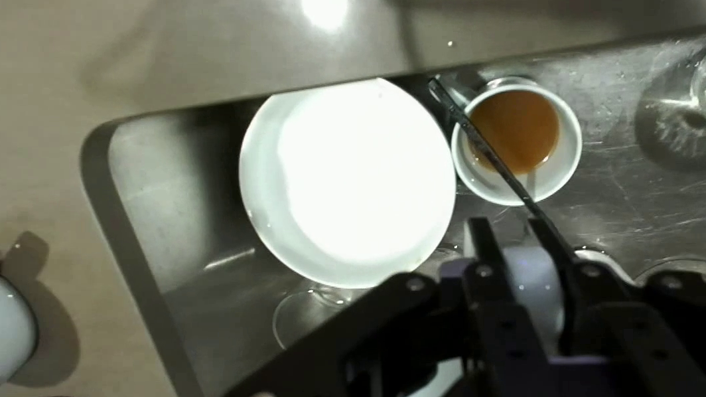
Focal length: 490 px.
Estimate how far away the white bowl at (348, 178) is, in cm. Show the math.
Actual size ≈ 15.9 cm
Edge pixels: (243, 203), (452, 170)
Size in the image = √((452 − 243)² + (203 − 170)²) = 212 px
Depth = focal length × actual size ÷ size in the image = 490 × 15.9 ÷ 212 = 36.8 cm
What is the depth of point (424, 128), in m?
0.338
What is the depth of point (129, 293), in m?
0.274
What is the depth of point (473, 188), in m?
0.351
